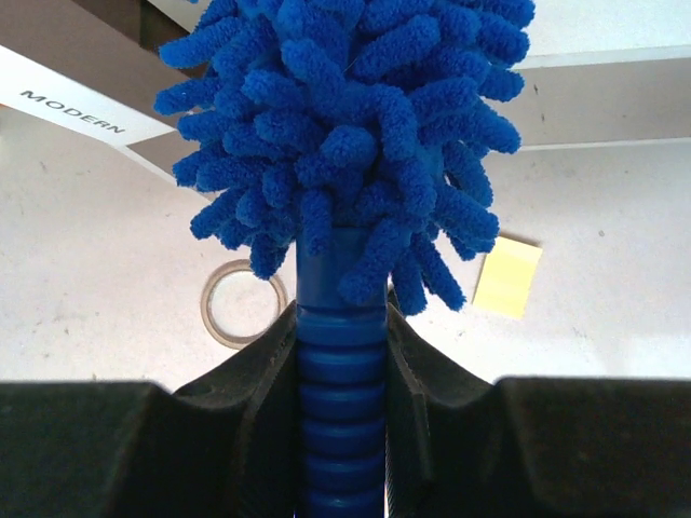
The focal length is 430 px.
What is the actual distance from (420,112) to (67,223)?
1.708 feet

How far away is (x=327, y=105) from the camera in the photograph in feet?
0.30

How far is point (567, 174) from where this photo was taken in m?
0.45

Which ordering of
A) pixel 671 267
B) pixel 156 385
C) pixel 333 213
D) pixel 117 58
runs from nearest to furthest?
pixel 156 385, pixel 333 213, pixel 117 58, pixel 671 267

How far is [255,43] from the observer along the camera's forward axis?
9.4 centimetres

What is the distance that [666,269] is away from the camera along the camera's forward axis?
430 millimetres

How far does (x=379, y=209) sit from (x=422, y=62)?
0.112ft

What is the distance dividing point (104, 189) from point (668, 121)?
21.91 inches

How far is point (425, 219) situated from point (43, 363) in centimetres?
53.0

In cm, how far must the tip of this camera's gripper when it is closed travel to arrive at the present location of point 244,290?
32.9

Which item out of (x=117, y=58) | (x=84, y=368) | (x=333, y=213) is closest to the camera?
(x=333, y=213)

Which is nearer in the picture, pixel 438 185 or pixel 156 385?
pixel 156 385

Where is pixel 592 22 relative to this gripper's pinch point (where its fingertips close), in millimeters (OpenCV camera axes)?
(126, -137, 62)

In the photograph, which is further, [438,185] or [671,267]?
[671,267]

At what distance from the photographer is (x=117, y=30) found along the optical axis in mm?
133

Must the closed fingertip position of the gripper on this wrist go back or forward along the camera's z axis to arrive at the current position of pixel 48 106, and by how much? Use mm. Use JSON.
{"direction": "forward", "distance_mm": 26}

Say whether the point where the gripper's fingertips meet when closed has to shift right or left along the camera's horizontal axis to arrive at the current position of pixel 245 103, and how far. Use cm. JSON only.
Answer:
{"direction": "left", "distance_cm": 2.1}

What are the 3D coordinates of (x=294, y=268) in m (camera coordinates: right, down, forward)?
(-0.057, 0.011, 0.469)

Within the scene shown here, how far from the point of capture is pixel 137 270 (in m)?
0.47

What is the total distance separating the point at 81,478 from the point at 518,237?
46.3 cm

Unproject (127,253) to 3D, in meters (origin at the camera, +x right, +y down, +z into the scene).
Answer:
(-0.246, -0.006, 0.477)

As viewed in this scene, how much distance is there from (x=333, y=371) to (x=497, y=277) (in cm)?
37.0

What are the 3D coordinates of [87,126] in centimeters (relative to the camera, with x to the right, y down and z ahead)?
(-12.0, -6.2, 19.6)

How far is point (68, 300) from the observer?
1.560ft

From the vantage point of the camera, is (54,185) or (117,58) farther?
(54,185)

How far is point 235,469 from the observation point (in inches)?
2.25

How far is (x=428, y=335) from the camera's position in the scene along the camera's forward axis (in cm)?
44.1
